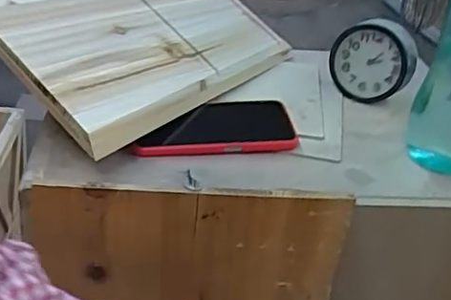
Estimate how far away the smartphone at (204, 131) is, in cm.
57.9
